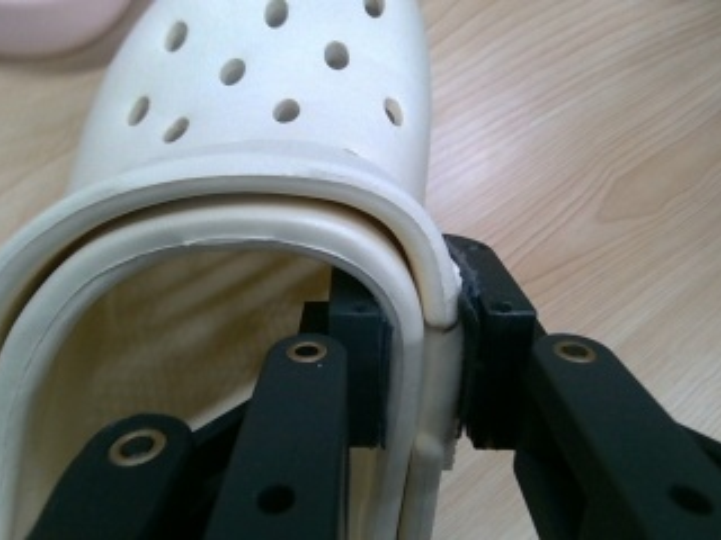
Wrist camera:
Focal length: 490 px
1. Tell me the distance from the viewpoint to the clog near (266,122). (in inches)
3.7 inches
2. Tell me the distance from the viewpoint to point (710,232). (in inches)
8.9 inches
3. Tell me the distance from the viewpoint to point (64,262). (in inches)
3.1 inches
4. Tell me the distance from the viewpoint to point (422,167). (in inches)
4.4 inches
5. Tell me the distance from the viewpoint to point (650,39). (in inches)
10.1 inches
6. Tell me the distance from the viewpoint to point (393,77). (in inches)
4.2 inches
